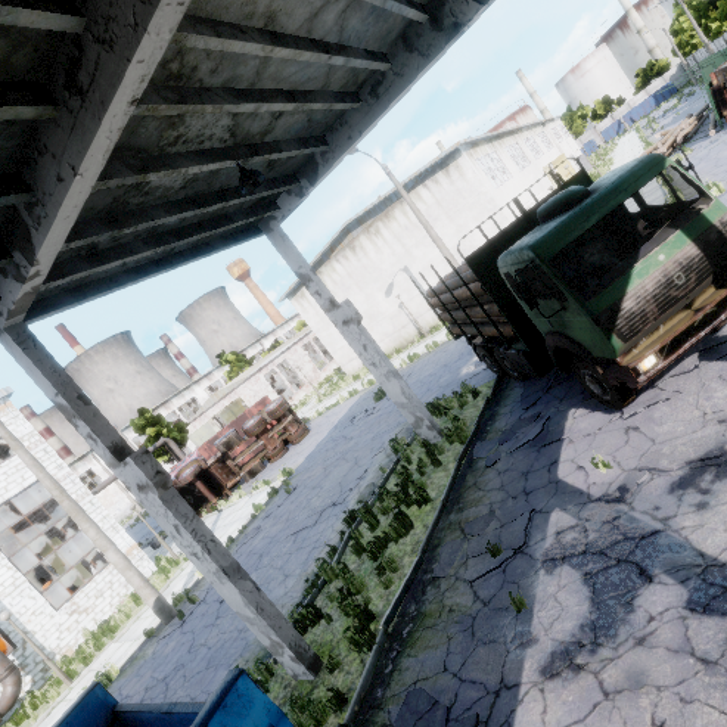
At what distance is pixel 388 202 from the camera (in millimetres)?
28411

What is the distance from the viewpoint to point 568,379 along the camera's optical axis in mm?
11321

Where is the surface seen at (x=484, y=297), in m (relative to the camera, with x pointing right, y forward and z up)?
(2.86, 10.90, 1.58)

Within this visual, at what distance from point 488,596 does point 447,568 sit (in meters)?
1.30

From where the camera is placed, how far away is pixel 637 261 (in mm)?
7201

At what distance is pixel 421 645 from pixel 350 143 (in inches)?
398

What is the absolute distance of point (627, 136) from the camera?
6458cm

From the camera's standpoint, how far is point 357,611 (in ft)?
29.4

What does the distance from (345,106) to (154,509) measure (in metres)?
8.62

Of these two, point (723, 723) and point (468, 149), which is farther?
point (468, 149)

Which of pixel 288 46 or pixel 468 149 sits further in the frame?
pixel 468 149

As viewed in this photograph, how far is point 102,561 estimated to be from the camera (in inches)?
1046

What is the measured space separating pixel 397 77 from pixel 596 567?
972cm

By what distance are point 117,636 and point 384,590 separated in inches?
566

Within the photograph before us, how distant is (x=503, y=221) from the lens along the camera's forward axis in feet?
84.9

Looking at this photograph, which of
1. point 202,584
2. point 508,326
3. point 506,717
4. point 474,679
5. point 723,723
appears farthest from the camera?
point 202,584

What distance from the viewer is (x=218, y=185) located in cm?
955

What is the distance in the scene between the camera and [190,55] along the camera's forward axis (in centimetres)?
595

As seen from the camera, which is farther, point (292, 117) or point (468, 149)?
point (468, 149)

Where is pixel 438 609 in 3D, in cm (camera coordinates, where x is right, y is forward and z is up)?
(122, 760, -390)

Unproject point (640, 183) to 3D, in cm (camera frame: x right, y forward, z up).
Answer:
(456, 745, 296)

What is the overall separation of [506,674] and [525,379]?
8.34 m

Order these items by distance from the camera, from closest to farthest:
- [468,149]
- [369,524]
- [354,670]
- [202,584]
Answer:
[354,670] < [369,524] < [202,584] < [468,149]
